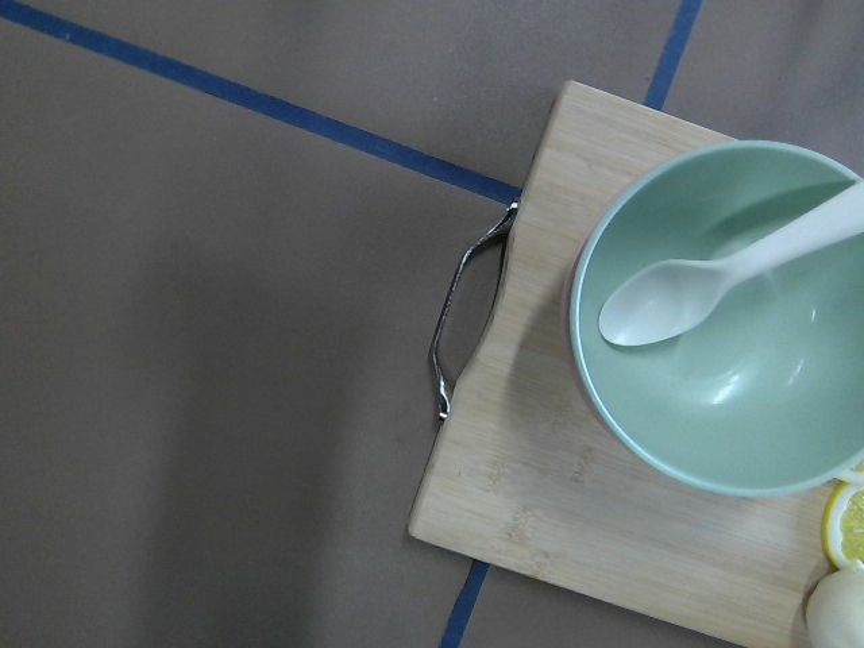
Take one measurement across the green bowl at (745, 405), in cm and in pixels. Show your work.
Physical size ≈ 13.1 cm
Opposite edges: (714, 146), (714, 490)
Size in pixels = 490 - 146 = 344 px
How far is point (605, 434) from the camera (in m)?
0.312
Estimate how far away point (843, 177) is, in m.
0.237
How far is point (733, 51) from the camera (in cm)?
31.6
